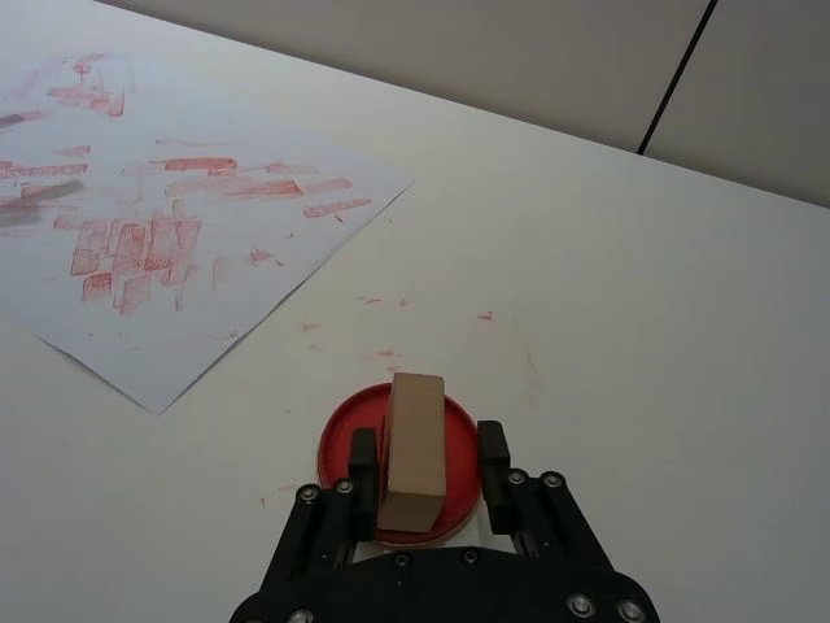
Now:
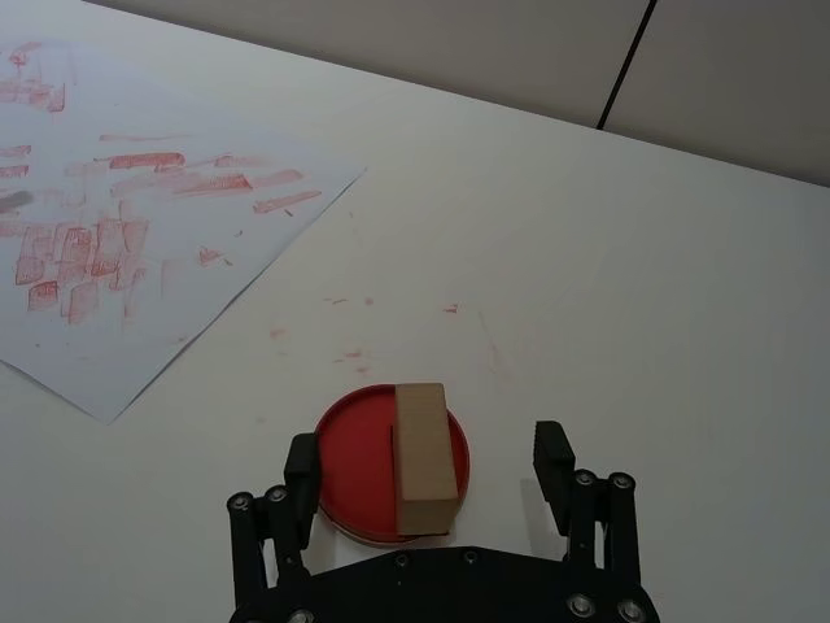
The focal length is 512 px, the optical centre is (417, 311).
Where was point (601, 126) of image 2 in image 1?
[641, 151]
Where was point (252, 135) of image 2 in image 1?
[302, 145]
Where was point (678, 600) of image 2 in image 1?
out of view
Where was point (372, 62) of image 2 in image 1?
[417, 84]
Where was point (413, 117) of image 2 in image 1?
[458, 135]
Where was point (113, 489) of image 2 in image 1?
[162, 480]
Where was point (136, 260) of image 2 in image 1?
[189, 257]
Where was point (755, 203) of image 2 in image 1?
[803, 229]
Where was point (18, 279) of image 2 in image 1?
[74, 270]
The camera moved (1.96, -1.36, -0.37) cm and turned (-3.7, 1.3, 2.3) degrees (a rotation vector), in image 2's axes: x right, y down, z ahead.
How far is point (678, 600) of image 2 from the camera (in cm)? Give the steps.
In image 1: out of view, so can't triangulate
Depth ≈ 19.1 cm
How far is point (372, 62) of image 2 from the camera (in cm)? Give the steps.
In image 1: (417, 84)
Lens distortion: small
With the camera's turn undone = (417, 84) rotated by (3.7, -1.3, -2.3) degrees = (395, 44)
Shift in x = 395 − 372 = 23 px
Pixels from centre = 395 − 417 = -22 px
Depth = (focal length × move right − pixels from centre × move ahead) / shift = (512 × 1.96 − (-22) × (-0.37)) / 23 = (1003.52 − 8.14) / 23 = 995.38 / 23 = 43.3 cm
